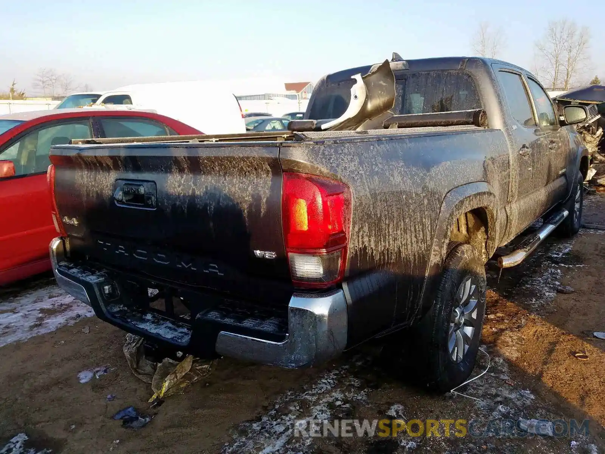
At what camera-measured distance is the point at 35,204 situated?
446 cm

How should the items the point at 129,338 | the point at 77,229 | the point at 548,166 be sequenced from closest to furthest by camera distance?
the point at 77,229 → the point at 129,338 → the point at 548,166

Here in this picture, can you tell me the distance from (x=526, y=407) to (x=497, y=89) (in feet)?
7.42

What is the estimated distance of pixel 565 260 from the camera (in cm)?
515

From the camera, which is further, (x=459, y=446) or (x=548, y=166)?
(x=548, y=166)

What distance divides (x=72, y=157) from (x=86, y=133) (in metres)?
2.72

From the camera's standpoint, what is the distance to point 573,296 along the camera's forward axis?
4.15 meters

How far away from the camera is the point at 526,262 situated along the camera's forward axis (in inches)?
201

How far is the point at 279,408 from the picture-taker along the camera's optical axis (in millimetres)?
2645

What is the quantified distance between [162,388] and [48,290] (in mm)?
2530

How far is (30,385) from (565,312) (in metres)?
3.94

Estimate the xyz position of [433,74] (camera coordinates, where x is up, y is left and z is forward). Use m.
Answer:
(1.21, -1.05, 3.78)

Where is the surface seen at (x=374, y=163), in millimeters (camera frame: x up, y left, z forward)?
(275, -313, 2064)

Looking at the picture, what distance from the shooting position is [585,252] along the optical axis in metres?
5.39

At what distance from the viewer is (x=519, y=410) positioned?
2.56 m

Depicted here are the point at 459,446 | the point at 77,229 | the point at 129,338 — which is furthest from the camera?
the point at 129,338

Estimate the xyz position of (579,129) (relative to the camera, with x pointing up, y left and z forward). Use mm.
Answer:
(2010, -5688, 9773)

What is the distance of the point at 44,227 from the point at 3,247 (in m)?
0.39

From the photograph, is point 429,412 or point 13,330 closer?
point 429,412

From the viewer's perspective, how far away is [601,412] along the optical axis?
8.30ft

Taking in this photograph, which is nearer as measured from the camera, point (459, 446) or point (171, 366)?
point (459, 446)

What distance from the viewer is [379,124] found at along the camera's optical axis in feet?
11.3

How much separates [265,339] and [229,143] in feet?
2.74
